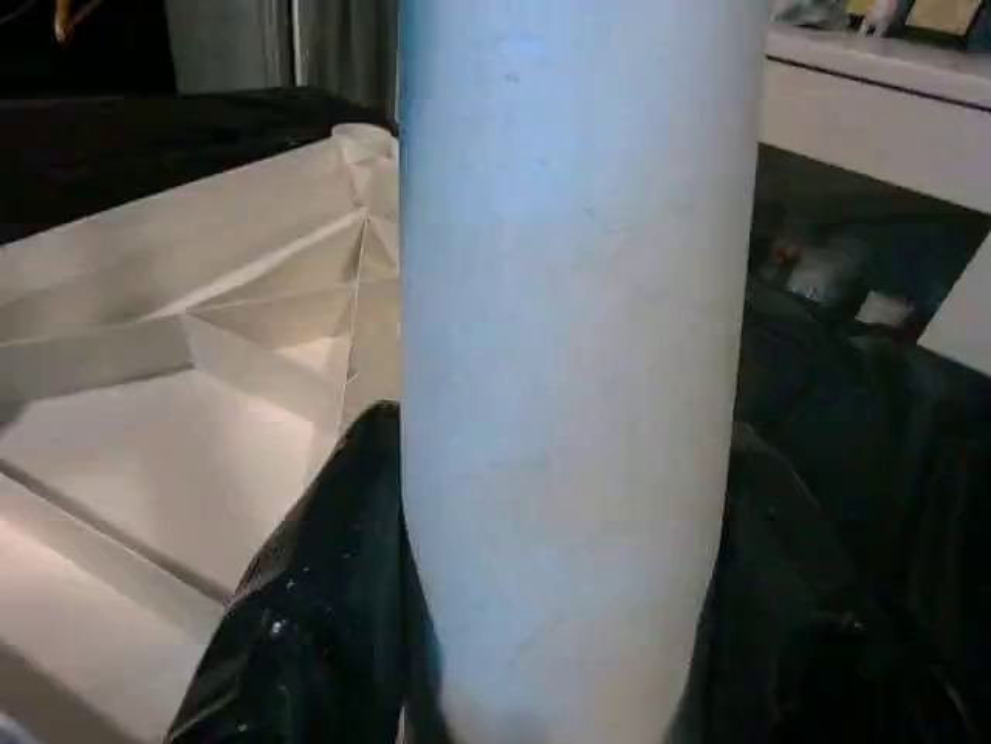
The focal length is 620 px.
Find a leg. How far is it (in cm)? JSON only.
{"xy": [573, 355], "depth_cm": 6.5}
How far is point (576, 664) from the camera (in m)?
0.073
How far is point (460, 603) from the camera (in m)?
0.073
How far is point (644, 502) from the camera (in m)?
0.070
